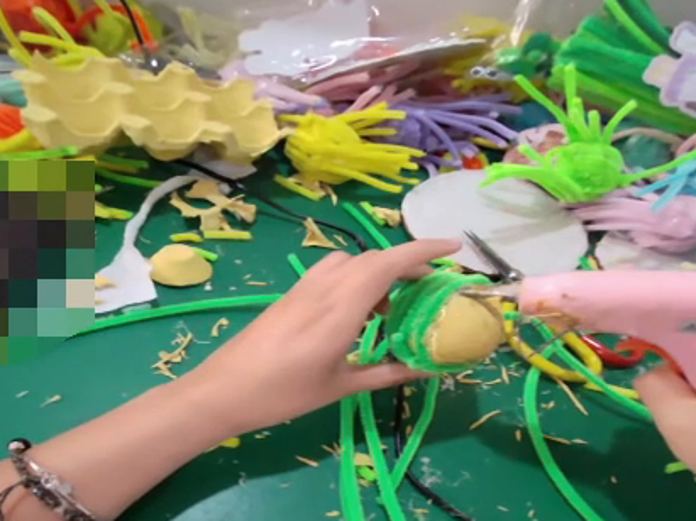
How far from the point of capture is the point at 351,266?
0.223 metres

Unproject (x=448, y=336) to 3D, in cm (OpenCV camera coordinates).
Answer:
(4.1, 4.2, 22.7)

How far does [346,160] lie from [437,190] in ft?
0.242

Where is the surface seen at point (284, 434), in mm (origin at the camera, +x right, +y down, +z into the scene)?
(-32, 114, 257)

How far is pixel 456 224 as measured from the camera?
42.3 centimetres

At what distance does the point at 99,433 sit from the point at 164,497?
0.188 feet

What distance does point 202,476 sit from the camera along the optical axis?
0.231 m

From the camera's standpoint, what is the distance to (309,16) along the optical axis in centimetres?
52.4

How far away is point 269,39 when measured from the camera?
521 mm

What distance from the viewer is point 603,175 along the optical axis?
1.421ft

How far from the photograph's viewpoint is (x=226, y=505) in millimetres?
219

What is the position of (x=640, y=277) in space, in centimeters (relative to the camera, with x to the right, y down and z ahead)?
(10.3, 0.9, 20.1)

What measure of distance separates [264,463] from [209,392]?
0.216ft

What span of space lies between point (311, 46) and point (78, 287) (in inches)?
12.21

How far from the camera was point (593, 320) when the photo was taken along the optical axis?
209 millimetres

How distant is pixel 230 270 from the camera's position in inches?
14.12

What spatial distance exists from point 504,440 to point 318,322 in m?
0.146
